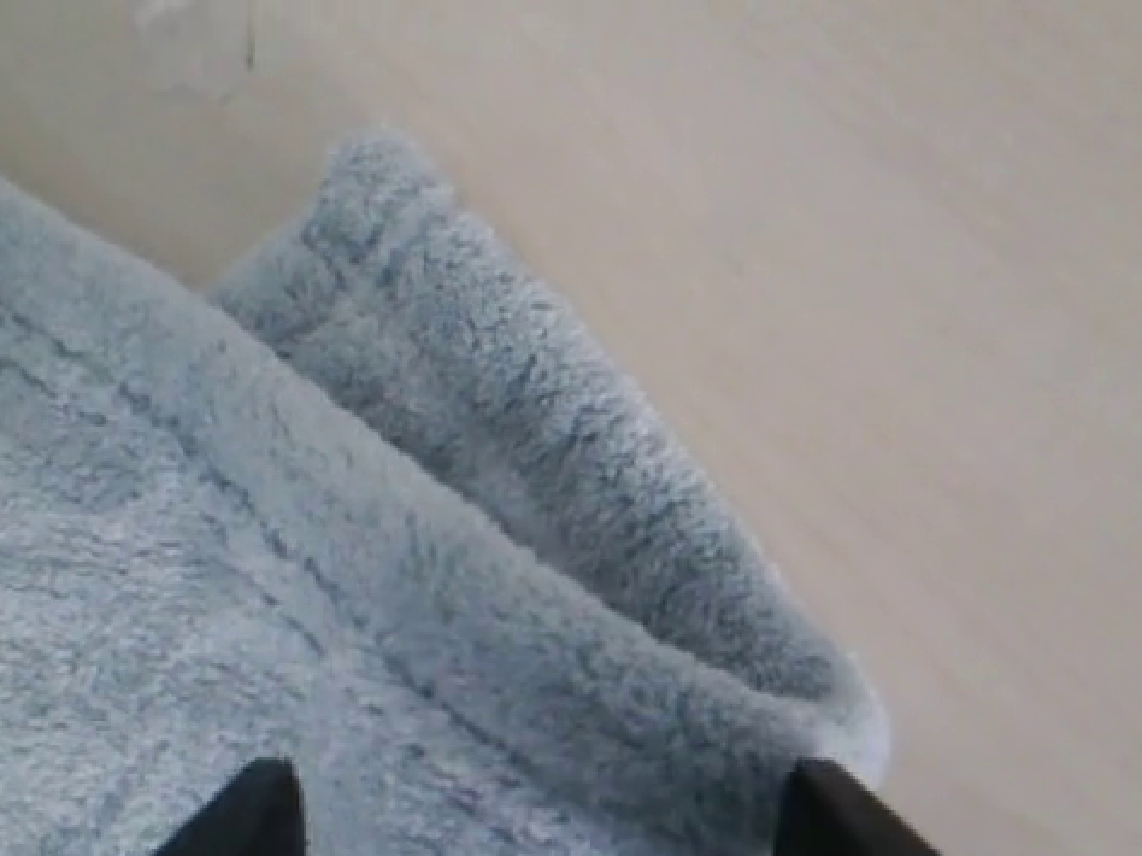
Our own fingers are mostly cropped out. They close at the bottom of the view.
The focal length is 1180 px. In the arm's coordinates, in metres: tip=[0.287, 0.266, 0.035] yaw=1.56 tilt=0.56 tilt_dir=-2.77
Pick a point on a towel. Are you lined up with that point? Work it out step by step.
Towel: at (348, 517)
Spot straight below the gripper: (591, 821)
Gap right in the image ~ -0.034 m
Gap up in the image ~ 0.040 m
Image right, in the arm's axes = (cos(yaw), sin(yaw)) = (cos(1.56), sin(1.56)) = (0.011, 1.000)
Image up, in the arm's axes = (-sin(yaw), cos(yaw)) = (-1.000, 0.011)
Move = gap right * image right + gap up * image up = -0.034 * (0.011, 1.000) + 0.040 * (-1.000, 0.011) = (-0.040, -0.034) m
Goal = tip + move = (0.287, 0.266) + (-0.040, -0.034) = (0.247, 0.232) m
Length of the move = sqrt((-0.040)**2 + (-0.034)**2) = 0.052 m
Lined up (within 0.02 m)? 0.052 >= 0.02, so no
